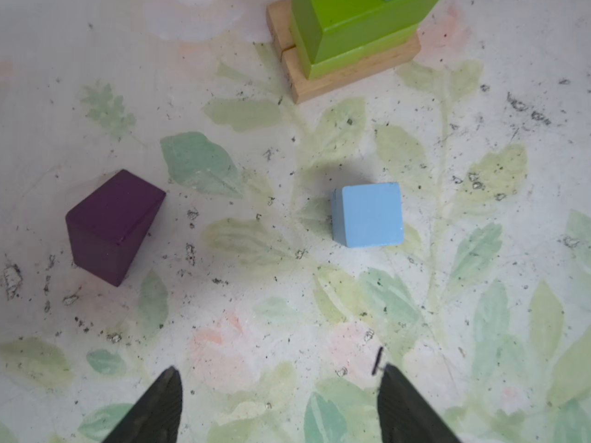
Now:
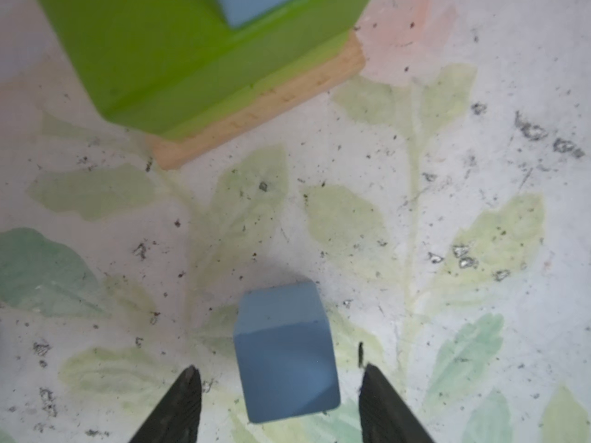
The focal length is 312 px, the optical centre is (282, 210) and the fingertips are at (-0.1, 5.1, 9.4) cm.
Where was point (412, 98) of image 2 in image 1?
[444, 77]
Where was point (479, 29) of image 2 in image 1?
[485, 41]
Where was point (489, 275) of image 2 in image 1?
[492, 196]
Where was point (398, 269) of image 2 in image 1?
[433, 185]
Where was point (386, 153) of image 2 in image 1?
[427, 109]
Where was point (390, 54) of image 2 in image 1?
[431, 50]
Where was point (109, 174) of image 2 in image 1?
[254, 103]
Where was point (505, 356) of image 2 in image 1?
[503, 255]
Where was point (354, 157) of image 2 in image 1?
[407, 109]
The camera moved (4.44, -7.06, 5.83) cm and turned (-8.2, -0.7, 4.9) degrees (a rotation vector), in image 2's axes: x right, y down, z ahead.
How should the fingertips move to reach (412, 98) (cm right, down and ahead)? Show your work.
In image 1: (444, 77)
Lens distortion: small, but non-square pixels can throw off triangulation
Estimated depth ≈ 11.6 cm
Right of the camera ≈ 4.9 cm
Down from the camera ≈ -3.9 cm
Offset = (right, down, depth) - fingertips = (4.9, -3.9, 11.6) - (-0.1, 5.1, 9.4) = (5.0, -9.0, 2.2) cm
Would the fingertips close on that exact spot? no
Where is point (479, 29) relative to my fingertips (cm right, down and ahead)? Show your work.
In image 1: (485, 41)
Lens distortion: small, but non-square pixels can throw off triangulation
Estimated depth ≈ 11.4 cm
Right of the camera ≈ 7.3 cm
Down from the camera ≈ -6.2 cm
Offset = (right, down, depth) - fingertips = (7.3, -6.2, 11.4) - (-0.1, 5.1, 9.4) = (7.4, -11.3, 2.0) cm
Would the fingertips close on that exact spot? no
